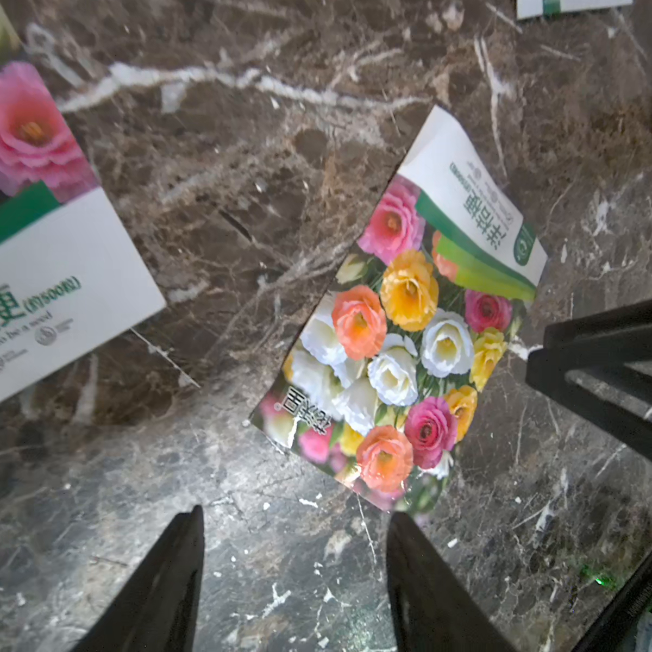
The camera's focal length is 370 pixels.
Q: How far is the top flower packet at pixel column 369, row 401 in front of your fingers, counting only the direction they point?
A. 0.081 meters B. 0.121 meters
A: A
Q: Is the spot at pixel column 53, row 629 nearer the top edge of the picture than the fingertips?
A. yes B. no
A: B
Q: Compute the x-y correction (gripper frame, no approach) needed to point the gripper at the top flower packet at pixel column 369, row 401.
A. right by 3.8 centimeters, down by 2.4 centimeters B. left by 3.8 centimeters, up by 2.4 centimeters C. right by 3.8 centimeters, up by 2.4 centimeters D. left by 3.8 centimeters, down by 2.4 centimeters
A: A
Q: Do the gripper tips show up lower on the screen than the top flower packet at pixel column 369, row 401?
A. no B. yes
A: B
